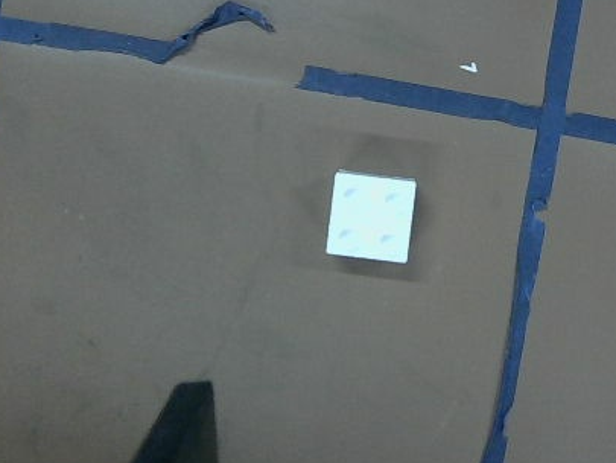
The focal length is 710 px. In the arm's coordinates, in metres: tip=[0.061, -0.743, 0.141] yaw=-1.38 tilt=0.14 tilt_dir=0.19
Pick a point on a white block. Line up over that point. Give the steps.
White block: pixel (373, 206)
Spot straight below the gripper: (404, 291)
Gap right in the picture ≈ -0.011 m
Gap up in the picture ≈ 0.036 m
Picture right, in the arm's axes = (cos(yaw), sin(yaw)) = (cos(-1.38), sin(-1.38)) = (0.190, -0.982)
Picture up, in the arm's axes = (-sin(yaw), cos(yaw)) = (0.982, 0.190)
Move = gap right × picture right + gap up × picture up = -0.011 × (0.190, -0.982) + 0.036 × (0.982, 0.190) = (0.033, 0.018) m
Target = tip + move = (0.061, -0.743) + (0.033, 0.018) = (0.094, -0.725) m
Length of the move = √(0.033² + 0.018²) = 0.038 m
Already lined up (within 0.02 m)? 0.038 ≥ 0.02, so no
